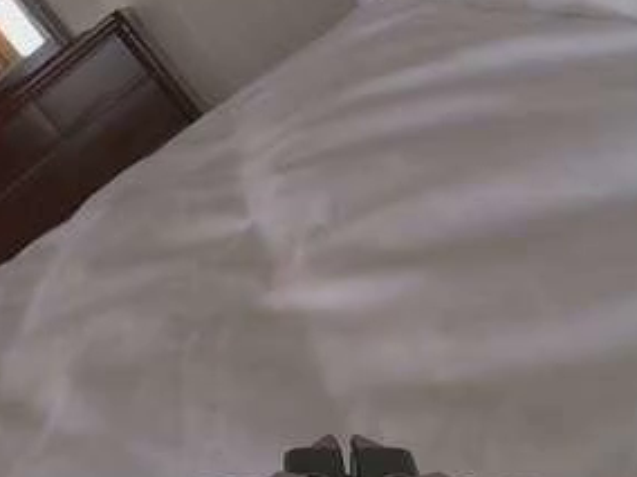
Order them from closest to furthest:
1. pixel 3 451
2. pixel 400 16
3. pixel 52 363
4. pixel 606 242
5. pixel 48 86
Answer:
pixel 606 242 → pixel 3 451 → pixel 52 363 → pixel 400 16 → pixel 48 86

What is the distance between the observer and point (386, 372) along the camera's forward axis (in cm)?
36.6

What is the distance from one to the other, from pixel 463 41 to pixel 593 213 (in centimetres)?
35.7

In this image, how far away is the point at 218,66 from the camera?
3325 mm

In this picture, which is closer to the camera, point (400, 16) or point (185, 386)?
point (185, 386)

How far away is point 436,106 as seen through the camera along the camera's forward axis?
589 mm

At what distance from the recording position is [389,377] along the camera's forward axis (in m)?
0.363

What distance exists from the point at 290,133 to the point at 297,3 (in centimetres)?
266.4

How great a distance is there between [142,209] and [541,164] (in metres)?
0.626

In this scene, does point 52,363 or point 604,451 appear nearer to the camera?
point 604,451

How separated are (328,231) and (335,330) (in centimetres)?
11.3

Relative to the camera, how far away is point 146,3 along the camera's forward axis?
10.615 ft

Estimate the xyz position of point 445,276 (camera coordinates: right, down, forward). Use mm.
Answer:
(56, 17, 393)

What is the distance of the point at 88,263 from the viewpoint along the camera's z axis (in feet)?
3.001

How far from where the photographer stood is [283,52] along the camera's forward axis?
3334 mm

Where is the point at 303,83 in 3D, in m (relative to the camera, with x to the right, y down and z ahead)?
(-0.016, -0.170, 0.975)

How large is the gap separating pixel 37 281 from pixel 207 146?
26.0cm

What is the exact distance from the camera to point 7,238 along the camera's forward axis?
9.624 ft

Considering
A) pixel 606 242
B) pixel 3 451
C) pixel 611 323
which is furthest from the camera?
pixel 3 451

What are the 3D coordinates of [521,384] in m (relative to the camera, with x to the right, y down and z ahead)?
(0.070, 0.050, 0.302)

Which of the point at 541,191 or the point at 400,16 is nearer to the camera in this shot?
the point at 541,191

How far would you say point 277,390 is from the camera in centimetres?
41.4

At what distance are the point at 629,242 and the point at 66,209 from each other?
2.779 m
